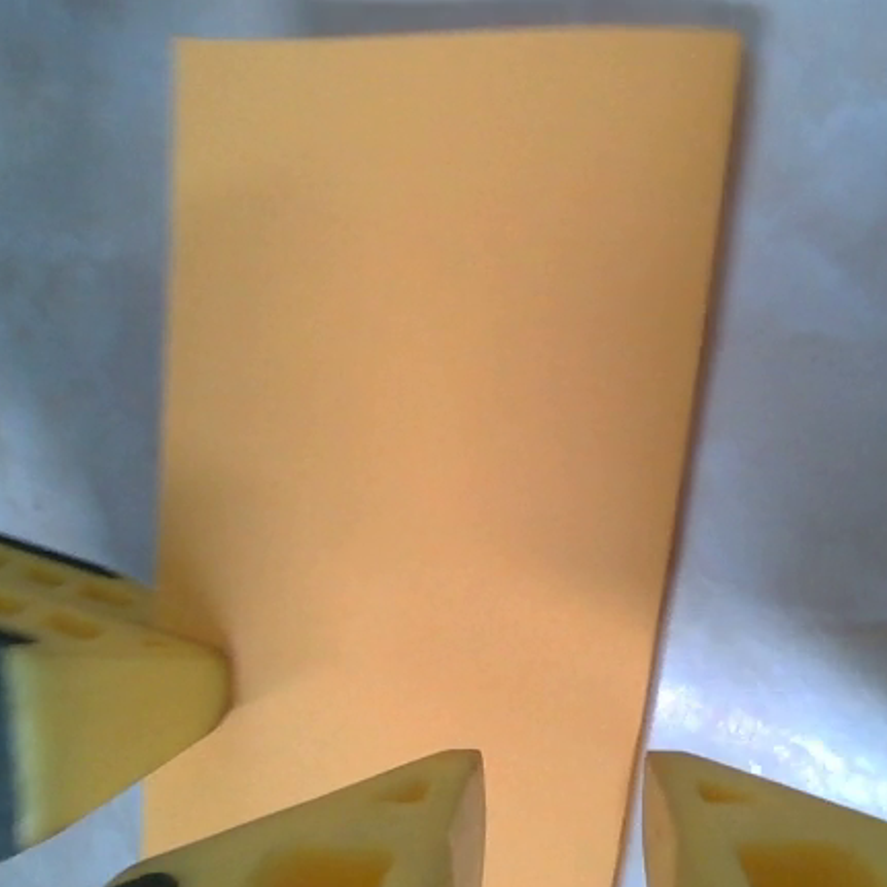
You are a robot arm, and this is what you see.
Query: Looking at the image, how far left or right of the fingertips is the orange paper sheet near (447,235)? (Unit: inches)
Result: 0.7 in to the left.
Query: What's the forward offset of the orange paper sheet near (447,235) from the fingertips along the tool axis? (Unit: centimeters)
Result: 6.4 cm.
